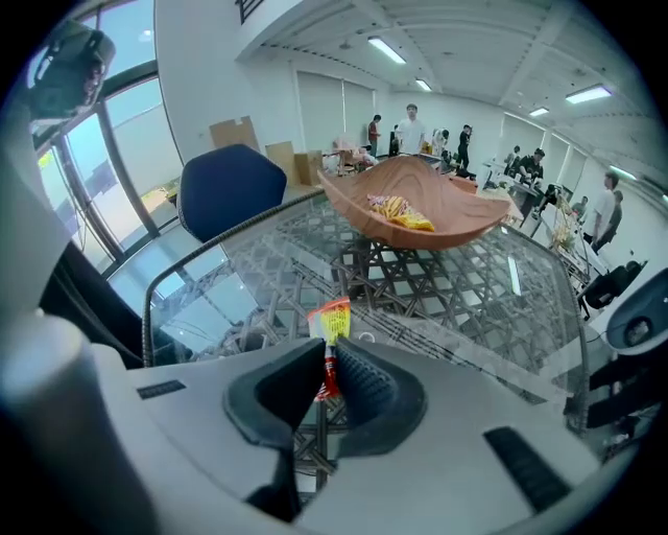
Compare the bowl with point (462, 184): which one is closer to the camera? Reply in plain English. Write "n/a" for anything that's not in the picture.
Of the two, the bowl and point (462, 184), the one nearest the camera is the bowl.
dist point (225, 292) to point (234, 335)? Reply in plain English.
The real-world distance between point (225, 292) and point (234, 335) is approximately 72 mm.
